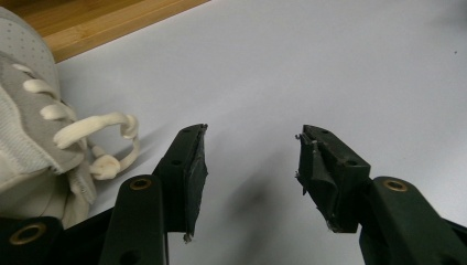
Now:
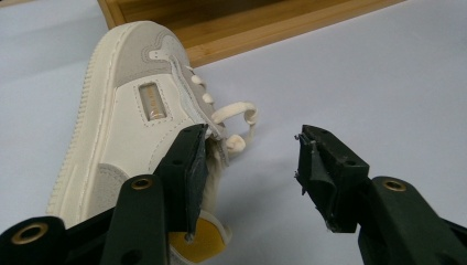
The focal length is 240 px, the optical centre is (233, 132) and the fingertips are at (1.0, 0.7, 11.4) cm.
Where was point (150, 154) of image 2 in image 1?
out of view
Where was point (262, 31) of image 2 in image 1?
[160, 0]
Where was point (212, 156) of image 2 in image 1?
[69, 190]
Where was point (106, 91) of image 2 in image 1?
out of view
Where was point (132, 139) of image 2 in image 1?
out of view
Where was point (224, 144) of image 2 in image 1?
[85, 171]
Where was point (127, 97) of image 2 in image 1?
out of view
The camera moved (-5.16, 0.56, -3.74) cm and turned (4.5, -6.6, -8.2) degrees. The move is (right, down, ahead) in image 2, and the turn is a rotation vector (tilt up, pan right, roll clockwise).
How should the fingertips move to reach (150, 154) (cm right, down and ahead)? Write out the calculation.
Same point in image 1: out of view, so can't triangulate
Depth ≈ 10.1 cm
Right of the camera = (x - centre x) * depth / focal length = (150 - 233) * 10.1 / 240 = -3.5 cm
Down from the camera = (y - centre y) * depth / focal length = (154 - 132) * 10.1 / 240 = 0.9 cm
From the fingertips = (right, down, depth) - fingertips = (-3.5, 0.9, 10.1) - (1.0, 0.7, 11.4) = (-4.5, 0.2, -1.3) cm
Between the fingers? maybe
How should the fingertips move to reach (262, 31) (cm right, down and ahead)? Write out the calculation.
Same point in image 1: (160, 0)
Lens distortion: small
With the camera's turn undone = (160, 0) rotated by (-4.5, 6.6, 8.2) degrees = (208, 20)
Parallax in x = 208 - 262 = -54 px
Pixels from centre = 208 - 233 = -25 px
Depth = (focal length * move right - pixels from centre * move ahead) / parallax = (240 * (-5.16) - (-25) * (-3.74)) / (-54) = (-1238.4 - 93.5) / (-54) = -1331.9 / (-54) = 24.7 cm
Right of the camera = (x - centre x) * depth / focal length = (262 - 233) * 24.7 / 240 = 3.0 cm
Down from the camera = (y - centre y) * depth / focal length = (31 - 132) * 24.7 / 240 = -10.4 cm
From the fingertips = (right, down, depth) - fingertips = (3.0, -10.4, 24.7) - (1.0, 0.7, 11.4) = (2.0, -11.1, 13.3) cm
Between the fingers? no
